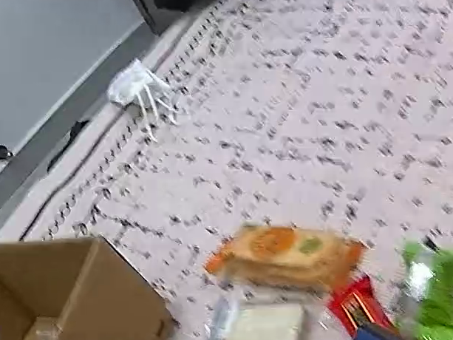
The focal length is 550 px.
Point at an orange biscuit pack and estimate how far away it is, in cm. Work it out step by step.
Pixel: (284, 253)
Opposite edges: (281, 288), (289, 225)
Span in pixels = sqrt((289 - 281)**2 + (288 - 225)**2) = 64 px
Actual span ~ 4.2 cm
Distance from the camera = focal length * actual span / span in pixels = 550 * 4.2 / 64 = 36.1 cm
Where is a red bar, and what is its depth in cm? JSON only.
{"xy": [361, 305], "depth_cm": 29.9}
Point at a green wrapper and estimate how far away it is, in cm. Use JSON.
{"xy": [435, 294], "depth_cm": 27.2}
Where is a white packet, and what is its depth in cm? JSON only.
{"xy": [258, 335], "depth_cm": 32.3}
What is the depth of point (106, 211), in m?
0.52
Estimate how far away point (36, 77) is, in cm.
157.2
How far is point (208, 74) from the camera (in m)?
0.58
